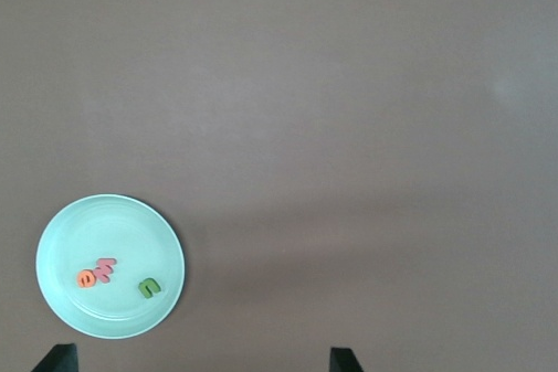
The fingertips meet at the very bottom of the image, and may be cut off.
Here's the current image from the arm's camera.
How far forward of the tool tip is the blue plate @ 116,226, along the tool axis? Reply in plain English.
Roughly 16.5 inches.
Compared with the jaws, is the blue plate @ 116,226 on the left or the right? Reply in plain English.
Left!
